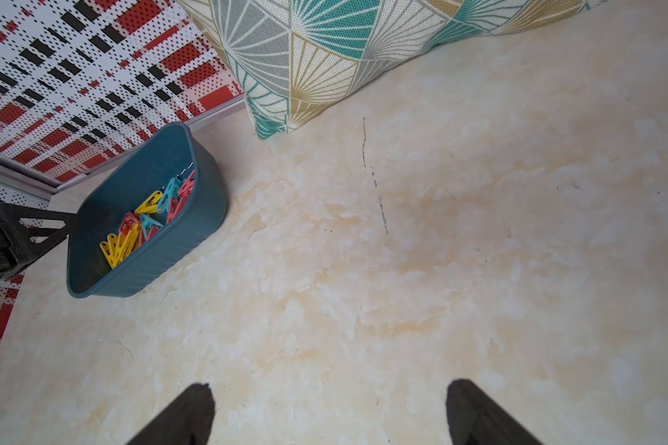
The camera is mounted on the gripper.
The side offset from the fingertips to the pillow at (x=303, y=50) works out to 22 mm to the left.
Going by the hand-eye camera, the hand must shift toward the pillow up.
The pillow lies ahead of the gripper tips, along the gripper axis, by 235 mm.
